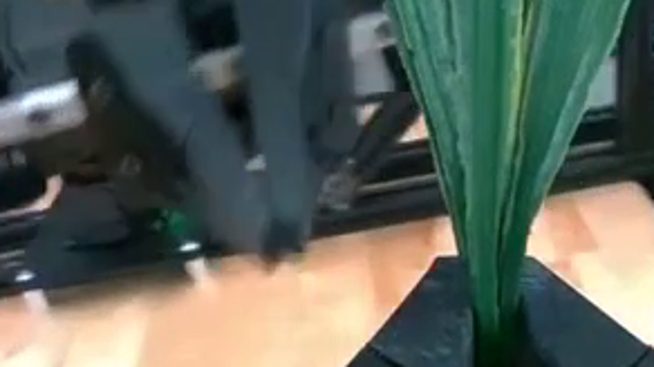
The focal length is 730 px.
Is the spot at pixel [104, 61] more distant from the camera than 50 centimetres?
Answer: no
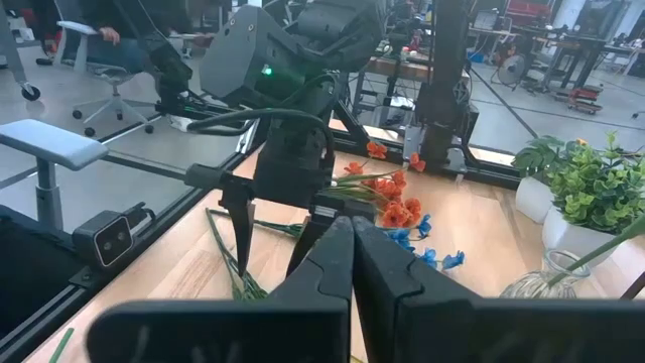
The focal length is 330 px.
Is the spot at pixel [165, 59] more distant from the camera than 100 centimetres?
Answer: no
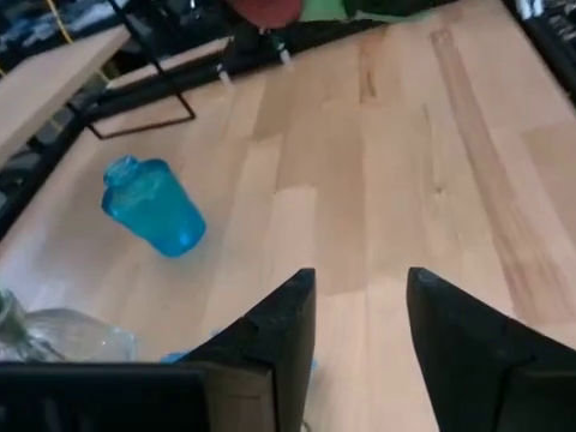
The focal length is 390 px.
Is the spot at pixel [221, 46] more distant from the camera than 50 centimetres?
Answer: yes
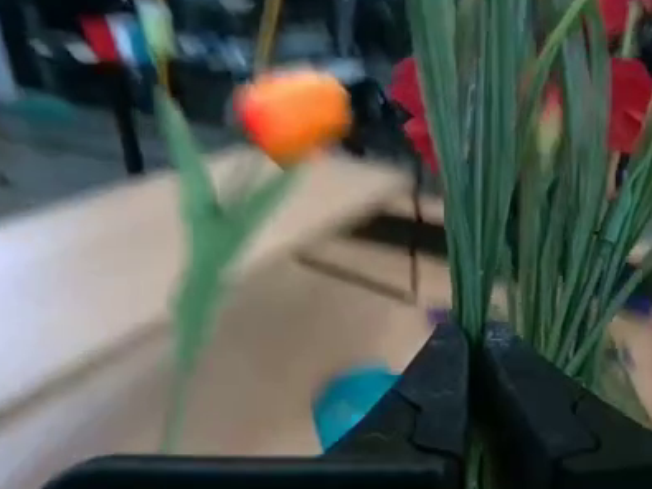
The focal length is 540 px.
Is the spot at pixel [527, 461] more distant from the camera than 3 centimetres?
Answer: yes
